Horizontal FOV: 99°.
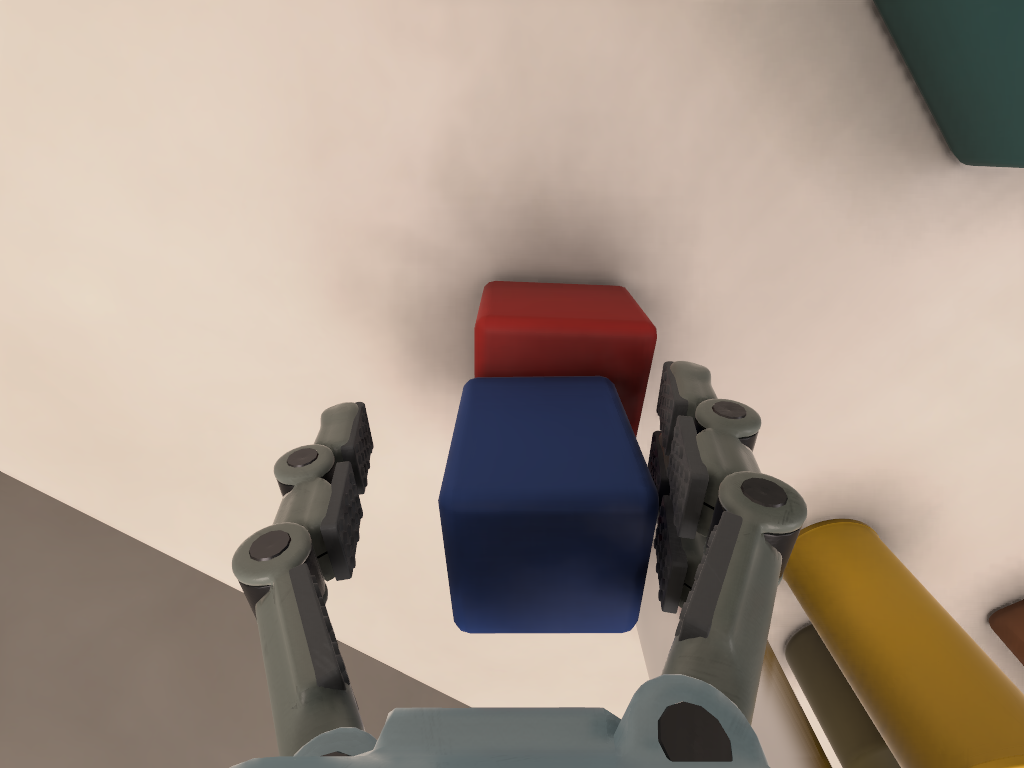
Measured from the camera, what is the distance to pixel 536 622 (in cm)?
11.3

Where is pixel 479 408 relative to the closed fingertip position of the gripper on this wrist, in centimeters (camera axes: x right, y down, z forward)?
(-0.9, -0.8, -1.9)

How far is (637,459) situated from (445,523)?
0.047m

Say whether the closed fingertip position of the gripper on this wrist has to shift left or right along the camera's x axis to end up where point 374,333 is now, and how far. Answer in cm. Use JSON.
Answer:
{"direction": "left", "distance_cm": 6.0}

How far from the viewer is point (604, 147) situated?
0.159 meters

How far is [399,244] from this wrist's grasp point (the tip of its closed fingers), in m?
0.089

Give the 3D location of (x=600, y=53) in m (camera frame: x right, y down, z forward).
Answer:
(0.029, -0.109, 0.146)

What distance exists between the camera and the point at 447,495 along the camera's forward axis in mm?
97

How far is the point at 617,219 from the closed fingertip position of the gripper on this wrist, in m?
0.092

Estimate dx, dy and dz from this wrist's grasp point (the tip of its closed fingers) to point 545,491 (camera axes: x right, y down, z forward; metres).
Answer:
(0.008, 0.008, -0.049)

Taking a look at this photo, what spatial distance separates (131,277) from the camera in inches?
7.22

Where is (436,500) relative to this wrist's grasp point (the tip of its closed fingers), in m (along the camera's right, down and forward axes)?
(-0.041, 0.048, 0.095)

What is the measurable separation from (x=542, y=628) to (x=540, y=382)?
68 millimetres

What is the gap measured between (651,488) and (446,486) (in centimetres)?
4.5

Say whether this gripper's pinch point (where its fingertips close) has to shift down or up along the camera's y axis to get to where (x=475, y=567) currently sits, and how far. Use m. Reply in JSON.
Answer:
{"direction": "down", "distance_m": 0.028}

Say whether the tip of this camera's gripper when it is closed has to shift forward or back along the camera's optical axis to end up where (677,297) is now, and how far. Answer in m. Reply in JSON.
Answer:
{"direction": "forward", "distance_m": 0.040}

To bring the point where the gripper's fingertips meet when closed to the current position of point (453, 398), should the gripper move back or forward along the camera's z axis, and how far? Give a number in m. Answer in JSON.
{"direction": "forward", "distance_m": 0.064}

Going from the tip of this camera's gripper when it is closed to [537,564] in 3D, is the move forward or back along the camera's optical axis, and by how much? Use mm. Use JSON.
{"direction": "back", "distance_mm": 42}

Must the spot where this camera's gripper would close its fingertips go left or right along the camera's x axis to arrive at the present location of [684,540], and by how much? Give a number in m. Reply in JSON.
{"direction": "right", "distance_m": 0.042}

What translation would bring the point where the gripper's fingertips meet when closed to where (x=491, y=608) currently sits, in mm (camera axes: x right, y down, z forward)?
(-5, 41, -34)
